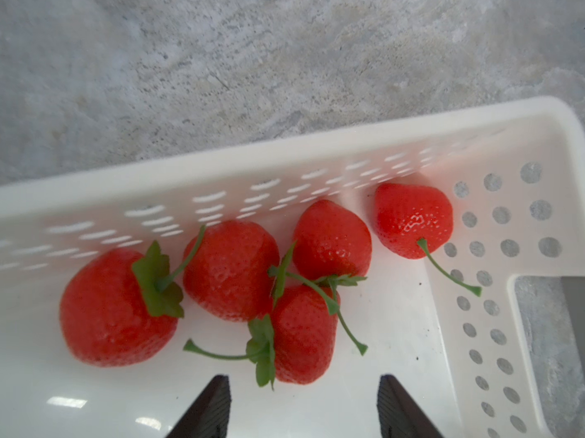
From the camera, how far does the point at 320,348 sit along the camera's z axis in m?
0.11

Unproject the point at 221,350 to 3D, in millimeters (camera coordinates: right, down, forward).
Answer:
(-34, 60, 135)

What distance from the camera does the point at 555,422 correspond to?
193 millimetres

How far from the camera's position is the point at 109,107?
0.13 meters

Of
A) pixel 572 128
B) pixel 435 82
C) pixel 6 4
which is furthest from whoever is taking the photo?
pixel 435 82

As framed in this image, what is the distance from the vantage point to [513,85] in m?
0.21

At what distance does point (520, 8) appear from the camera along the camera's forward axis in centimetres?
22.5

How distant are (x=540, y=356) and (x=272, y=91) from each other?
257 millimetres

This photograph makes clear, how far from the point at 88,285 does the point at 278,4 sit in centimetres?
16.3

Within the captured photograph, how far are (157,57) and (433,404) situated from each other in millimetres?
236

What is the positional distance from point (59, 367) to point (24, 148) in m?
0.09

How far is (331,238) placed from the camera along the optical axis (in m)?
0.12

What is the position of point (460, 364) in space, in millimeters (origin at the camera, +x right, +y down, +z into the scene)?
(102, 82, 160)

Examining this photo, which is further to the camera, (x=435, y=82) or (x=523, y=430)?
(x=435, y=82)

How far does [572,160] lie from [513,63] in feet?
0.55

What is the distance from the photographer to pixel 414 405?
7.4 cm

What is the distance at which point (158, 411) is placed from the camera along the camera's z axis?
0.410 feet

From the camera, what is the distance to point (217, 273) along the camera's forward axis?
0.349 ft

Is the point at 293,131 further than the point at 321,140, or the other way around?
the point at 293,131

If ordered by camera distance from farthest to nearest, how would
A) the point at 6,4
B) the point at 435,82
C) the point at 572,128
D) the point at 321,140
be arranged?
the point at 435,82 → the point at 6,4 → the point at 572,128 → the point at 321,140

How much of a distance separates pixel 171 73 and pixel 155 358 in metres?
0.13

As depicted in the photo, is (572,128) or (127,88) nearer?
(572,128)

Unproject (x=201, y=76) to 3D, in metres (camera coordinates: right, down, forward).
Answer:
(-0.046, -0.067, 0.146)
